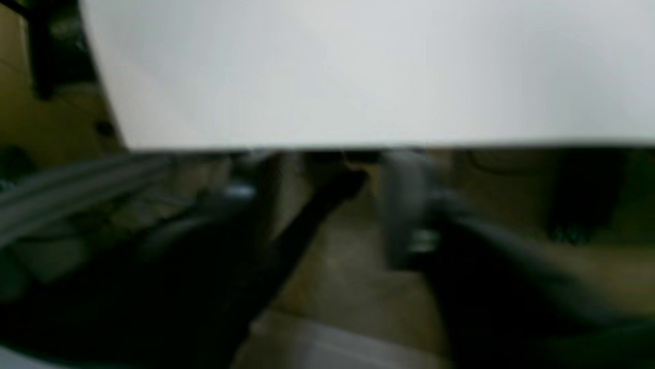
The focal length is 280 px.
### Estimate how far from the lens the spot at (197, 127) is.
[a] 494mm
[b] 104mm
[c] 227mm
[c]

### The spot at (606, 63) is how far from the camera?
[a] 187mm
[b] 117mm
[b]

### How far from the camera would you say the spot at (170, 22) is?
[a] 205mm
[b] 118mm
[a]

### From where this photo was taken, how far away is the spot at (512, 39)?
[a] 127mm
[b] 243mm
[a]

